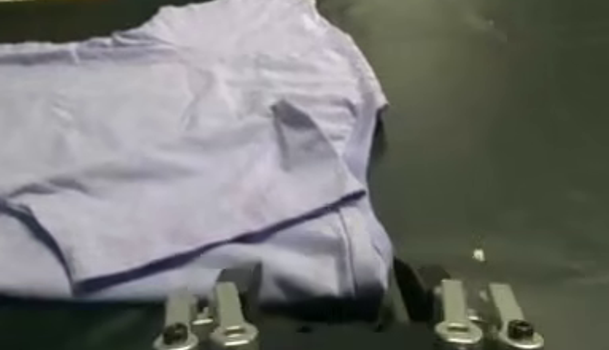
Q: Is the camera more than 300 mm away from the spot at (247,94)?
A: Yep.
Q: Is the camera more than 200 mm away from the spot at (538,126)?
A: Yep.
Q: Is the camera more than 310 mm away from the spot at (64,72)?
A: Yep.
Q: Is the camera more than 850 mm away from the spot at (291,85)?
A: Nope.
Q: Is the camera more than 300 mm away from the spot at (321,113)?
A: Yep.
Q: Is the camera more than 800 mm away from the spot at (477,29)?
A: Nope.
